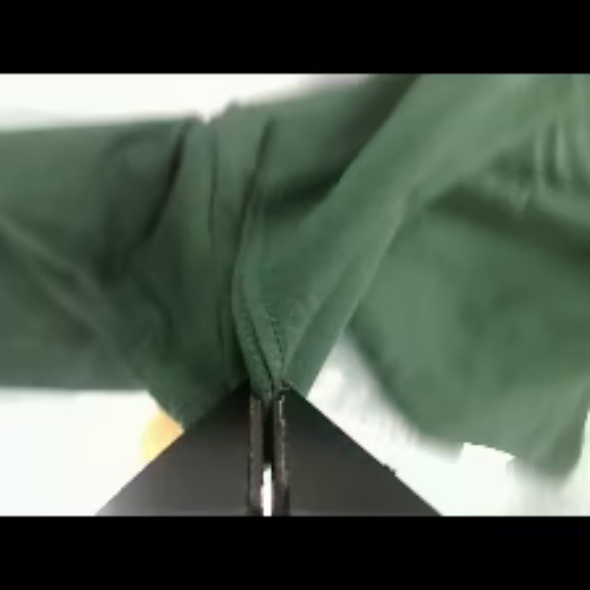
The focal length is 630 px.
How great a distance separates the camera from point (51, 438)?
0.798 ft

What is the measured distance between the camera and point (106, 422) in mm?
256

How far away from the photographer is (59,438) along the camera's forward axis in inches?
9.66

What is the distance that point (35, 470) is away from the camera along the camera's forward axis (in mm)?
241

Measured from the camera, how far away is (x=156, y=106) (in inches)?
9.19

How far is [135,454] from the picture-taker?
0.269 metres

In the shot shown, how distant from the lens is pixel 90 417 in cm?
25.1

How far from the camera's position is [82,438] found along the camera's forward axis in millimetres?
252

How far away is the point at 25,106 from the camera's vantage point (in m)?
0.206
